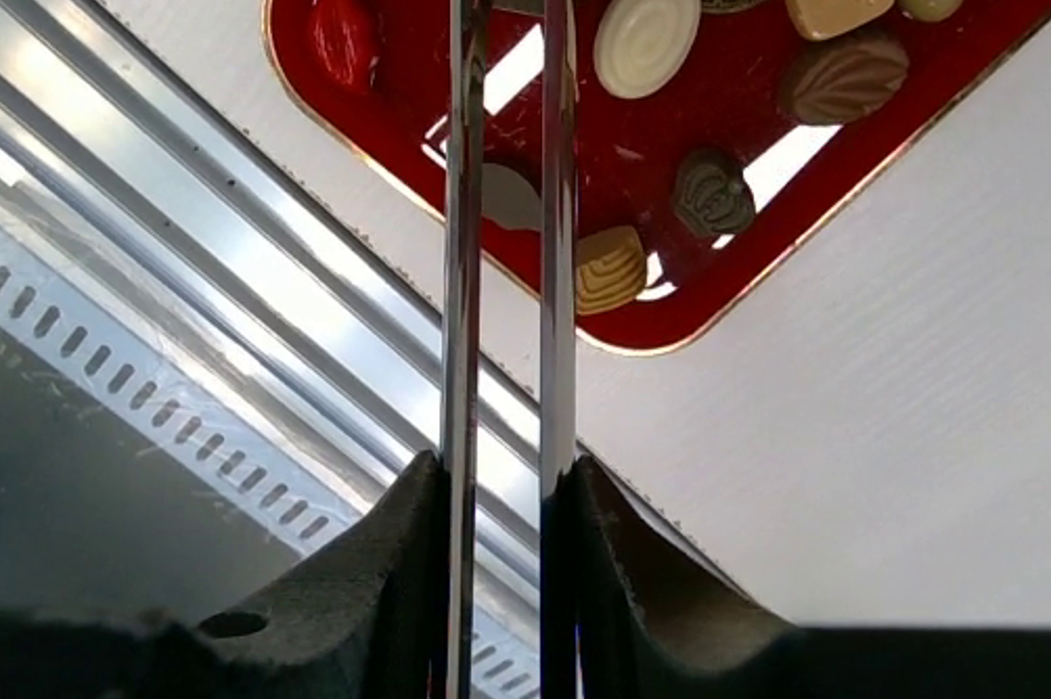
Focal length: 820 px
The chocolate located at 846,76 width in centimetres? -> 2.2 cm
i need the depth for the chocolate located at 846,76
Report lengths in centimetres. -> 22.6 cm
